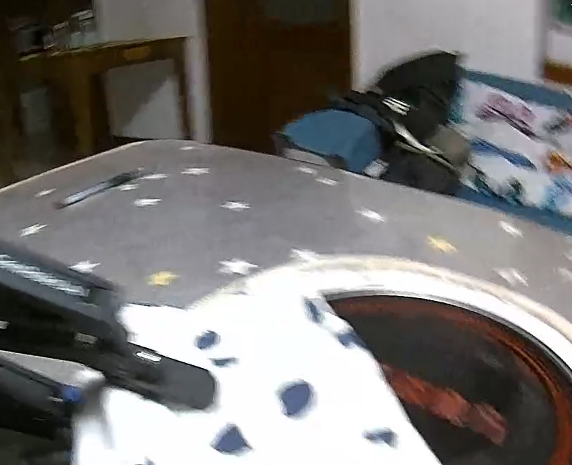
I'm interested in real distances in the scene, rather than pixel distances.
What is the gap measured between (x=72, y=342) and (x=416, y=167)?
152.4cm

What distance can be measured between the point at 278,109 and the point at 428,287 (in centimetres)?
239.2

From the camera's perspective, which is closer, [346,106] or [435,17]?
[346,106]

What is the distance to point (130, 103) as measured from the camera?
123.15 inches

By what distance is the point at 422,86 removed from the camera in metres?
1.901

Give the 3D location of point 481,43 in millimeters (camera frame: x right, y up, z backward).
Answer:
(802, 794, -1976)

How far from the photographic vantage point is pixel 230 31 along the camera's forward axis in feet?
8.762

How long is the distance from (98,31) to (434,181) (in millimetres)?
2315

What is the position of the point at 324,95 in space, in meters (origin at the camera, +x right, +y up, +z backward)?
(0.197, 0.666, -2.532)

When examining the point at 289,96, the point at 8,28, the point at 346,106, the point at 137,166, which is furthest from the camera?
the point at 8,28

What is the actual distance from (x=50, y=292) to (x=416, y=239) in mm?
383

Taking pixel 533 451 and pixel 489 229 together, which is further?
pixel 489 229

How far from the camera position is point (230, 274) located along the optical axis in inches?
16.41

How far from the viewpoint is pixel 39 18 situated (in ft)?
10.809

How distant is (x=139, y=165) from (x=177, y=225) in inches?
9.29

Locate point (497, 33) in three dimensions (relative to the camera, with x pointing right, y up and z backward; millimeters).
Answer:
(860, 827, -1925)

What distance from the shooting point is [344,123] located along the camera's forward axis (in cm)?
159.9

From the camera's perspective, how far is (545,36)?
207.0 cm

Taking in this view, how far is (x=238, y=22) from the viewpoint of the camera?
2.661 meters

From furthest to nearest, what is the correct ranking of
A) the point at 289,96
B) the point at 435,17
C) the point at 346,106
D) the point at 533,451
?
the point at 289,96
the point at 435,17
the point at 346,106
the point at 533,451

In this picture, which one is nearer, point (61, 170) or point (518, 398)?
point (518, 398)

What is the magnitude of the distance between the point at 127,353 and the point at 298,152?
141.4 cm

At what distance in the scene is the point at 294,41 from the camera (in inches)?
99.59
